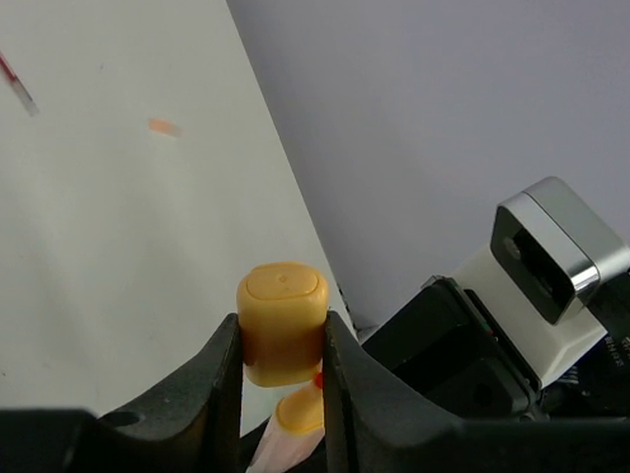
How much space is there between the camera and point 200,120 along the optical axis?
0.62 metres

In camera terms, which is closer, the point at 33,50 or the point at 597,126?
the point at 33,50

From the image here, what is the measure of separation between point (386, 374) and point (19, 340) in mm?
358

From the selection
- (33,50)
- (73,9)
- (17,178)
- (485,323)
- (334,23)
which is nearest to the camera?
(485,323)

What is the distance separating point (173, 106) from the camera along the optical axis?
23.30 inches

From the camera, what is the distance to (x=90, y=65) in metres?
0.51

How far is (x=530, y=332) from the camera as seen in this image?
0.655 feet

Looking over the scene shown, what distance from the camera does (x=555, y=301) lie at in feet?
0.60

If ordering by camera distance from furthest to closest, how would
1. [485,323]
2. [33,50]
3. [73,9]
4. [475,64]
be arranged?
[475,64] > [73,9] > [33,50] > [485,323]

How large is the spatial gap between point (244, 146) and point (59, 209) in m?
0.30

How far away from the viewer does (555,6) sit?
2.056 ft

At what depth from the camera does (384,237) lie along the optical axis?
31.04 inches

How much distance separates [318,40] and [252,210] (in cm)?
30.9

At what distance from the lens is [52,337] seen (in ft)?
1.26

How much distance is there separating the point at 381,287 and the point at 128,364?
466mm

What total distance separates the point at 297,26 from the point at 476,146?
33.6cm

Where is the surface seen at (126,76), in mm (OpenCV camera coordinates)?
(-208, -175, 544)

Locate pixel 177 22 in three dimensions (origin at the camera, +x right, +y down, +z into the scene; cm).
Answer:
(-18.1, -28.0, 65.2)

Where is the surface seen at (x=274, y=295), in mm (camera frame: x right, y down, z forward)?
(-11, 16, 129)

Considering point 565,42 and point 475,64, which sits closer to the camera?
point 565,42

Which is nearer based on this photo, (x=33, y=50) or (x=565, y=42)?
(x=33, y=50)

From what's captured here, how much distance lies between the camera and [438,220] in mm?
744

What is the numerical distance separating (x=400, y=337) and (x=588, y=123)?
0.55 metres
